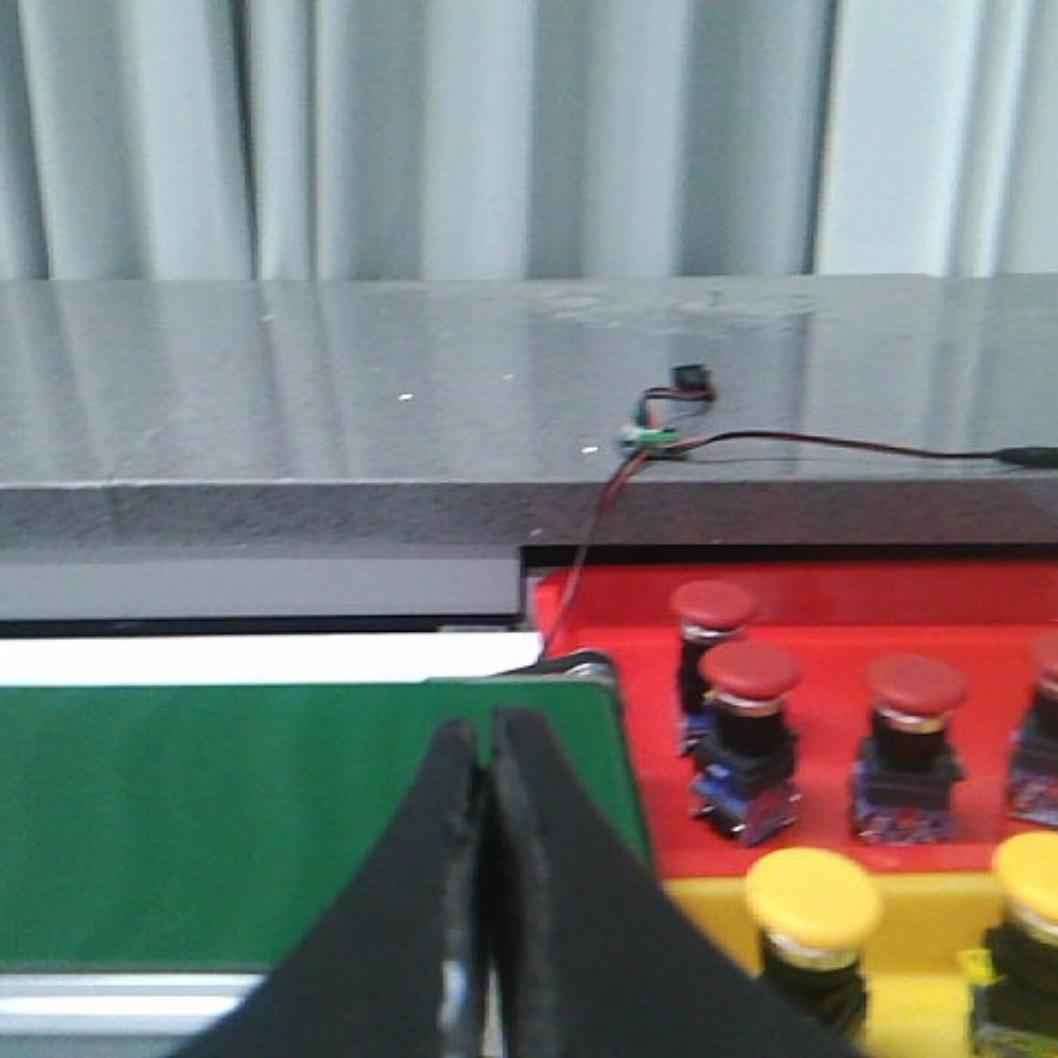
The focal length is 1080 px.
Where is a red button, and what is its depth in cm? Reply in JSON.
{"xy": [746, 671], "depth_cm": 42.4}
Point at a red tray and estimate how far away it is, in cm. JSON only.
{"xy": [973, 616], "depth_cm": 61.1}
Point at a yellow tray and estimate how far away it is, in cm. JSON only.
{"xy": [937, 915], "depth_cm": 37.9}
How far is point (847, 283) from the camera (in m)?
1.12
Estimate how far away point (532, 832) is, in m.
0.09
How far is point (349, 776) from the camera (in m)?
0.38
